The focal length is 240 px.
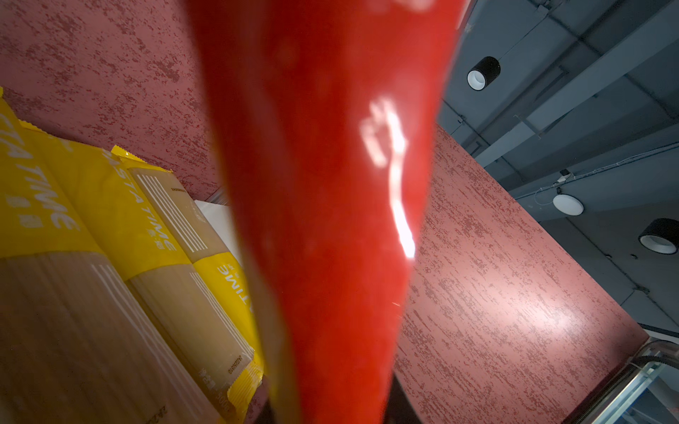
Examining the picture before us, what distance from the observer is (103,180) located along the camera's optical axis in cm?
21.0

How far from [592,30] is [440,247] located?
2.462 metres

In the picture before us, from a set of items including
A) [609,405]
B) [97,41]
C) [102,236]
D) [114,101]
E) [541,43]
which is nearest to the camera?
[102,236]

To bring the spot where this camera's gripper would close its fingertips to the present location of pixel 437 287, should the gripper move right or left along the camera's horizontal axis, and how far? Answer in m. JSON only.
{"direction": "right", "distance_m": 0.274}

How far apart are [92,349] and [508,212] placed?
2.658 feet

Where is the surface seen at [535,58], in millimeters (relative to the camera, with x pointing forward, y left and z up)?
(2207, -1840, 1319)

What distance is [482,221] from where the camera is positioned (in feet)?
2.180

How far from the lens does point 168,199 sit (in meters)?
0.288

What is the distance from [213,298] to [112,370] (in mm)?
121

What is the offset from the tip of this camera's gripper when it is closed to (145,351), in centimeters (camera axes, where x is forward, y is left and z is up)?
(4.4, 11.0, -2.5)

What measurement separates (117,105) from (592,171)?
299.8 cm

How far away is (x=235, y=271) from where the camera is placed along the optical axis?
1.003 feet

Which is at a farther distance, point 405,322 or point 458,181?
point 458,181

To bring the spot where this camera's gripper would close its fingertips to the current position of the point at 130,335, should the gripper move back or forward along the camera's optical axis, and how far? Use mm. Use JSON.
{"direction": "forward", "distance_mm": 43}

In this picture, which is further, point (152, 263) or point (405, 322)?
point (405, 322)

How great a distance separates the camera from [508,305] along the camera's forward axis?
631mm

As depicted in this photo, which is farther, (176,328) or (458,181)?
(458,181)

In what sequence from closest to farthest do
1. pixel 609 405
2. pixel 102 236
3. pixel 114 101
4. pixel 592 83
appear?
pixel 102 236 → pixel 114 101 → pixel 609 405 → pixel 592 83

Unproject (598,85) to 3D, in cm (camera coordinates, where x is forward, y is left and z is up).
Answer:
(156.1, -171.3, 76.8)

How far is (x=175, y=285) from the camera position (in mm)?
199

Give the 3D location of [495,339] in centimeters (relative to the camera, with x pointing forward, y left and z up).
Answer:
(62.2, -41.5, -31.4)

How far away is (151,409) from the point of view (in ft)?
0.399

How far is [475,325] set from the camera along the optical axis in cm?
63.0

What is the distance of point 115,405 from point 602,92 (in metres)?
3.183

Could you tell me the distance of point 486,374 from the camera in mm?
612

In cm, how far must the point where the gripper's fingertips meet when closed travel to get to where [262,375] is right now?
17.5

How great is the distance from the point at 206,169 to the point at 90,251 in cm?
49.3
